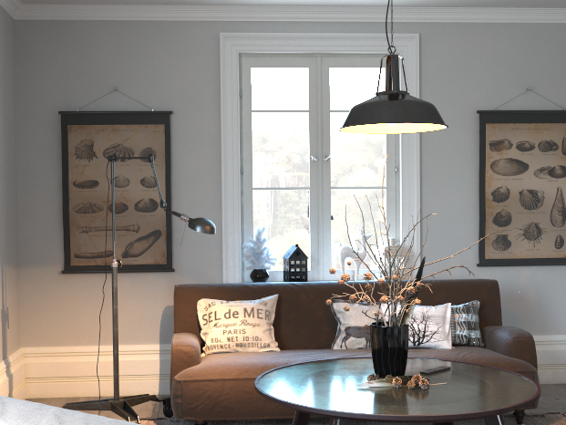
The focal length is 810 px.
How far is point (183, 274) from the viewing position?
575 centimetres

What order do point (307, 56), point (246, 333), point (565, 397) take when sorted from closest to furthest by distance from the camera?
1. point (246, 333)
2. point (565, 397)
3. point (307, 56)

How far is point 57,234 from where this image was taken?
566 cm

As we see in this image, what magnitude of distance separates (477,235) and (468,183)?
39cm

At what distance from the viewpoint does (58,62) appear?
223 inches

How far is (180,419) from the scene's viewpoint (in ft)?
16.0

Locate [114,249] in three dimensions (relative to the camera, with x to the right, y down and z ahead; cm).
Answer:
(-98, 21, 464)

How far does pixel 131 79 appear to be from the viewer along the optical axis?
572 centimetres

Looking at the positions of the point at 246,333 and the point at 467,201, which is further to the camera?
the point at 467,201

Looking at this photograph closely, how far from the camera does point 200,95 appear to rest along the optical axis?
18.9 ft

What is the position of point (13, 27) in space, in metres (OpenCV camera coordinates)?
(-1.88, -1.28, 5.62)

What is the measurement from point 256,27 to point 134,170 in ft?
4.39

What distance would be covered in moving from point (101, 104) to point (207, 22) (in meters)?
0.95

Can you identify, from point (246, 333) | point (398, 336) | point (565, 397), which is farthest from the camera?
point (565, 397)

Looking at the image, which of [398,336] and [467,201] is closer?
[398,336]

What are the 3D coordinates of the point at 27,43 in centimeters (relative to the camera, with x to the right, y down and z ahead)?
(-179, -118, 564)

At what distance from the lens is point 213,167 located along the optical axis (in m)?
5.77

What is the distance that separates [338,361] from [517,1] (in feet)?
9.85

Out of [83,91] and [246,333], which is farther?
[83,91]

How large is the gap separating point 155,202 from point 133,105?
708 mm

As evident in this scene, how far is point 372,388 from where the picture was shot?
364 cm

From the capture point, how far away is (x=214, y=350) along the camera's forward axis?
16.1 feet

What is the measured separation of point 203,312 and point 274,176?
50.4 inches
